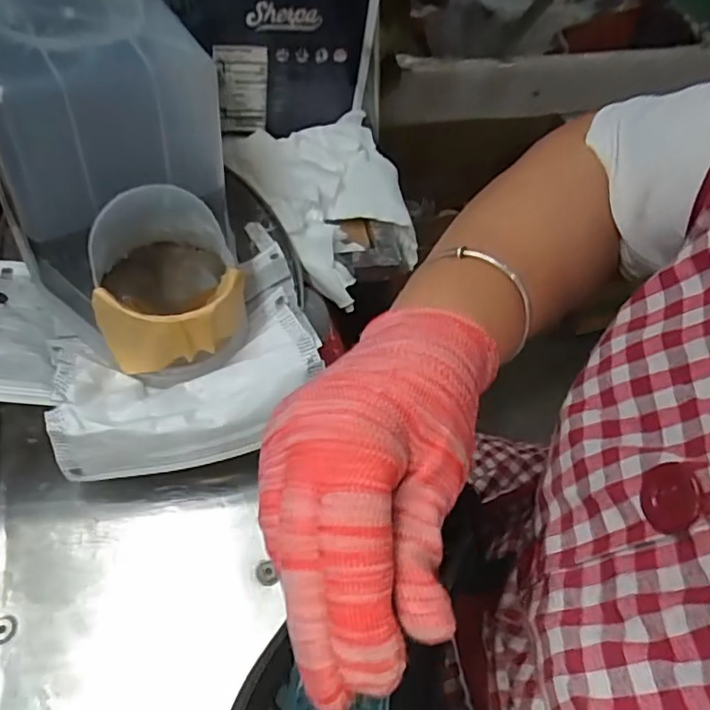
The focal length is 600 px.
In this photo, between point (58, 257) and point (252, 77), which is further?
point (252, 77)

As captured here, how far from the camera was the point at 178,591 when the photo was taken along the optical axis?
1.155 ft

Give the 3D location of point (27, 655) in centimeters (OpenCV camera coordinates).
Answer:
(-18.0, 16.5, 32.8)

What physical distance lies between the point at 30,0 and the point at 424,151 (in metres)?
1.003

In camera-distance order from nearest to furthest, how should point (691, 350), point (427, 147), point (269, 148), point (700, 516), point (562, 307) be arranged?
point (700, 516), point (691, 350), point (562, 307), point (269, 148), point (427, 147)

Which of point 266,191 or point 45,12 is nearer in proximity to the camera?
point 45,12

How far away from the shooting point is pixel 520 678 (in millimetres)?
255

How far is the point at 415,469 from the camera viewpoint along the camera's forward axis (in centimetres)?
20.1

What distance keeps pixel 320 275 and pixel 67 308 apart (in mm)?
187

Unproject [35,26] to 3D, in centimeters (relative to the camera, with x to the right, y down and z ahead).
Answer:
(-18.7, -19.3, 35.0)

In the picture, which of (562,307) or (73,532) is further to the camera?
(73,532)

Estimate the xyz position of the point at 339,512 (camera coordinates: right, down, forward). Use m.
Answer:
(-0.005, 0.047, 0.180)

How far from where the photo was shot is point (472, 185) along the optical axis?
141.4 centimetres

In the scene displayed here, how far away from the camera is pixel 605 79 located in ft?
4.494

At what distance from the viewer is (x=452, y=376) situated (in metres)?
0.214

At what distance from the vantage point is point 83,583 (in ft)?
1.147

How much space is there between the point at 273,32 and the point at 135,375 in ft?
1.041

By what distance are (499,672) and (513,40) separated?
1265 mm

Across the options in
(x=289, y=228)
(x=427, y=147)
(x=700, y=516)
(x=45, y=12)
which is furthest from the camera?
(x=427, y=147)

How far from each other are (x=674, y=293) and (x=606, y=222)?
76mm

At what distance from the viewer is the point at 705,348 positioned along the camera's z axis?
239 millimetres

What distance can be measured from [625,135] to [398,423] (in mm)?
232

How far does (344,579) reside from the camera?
17.6 centimetres
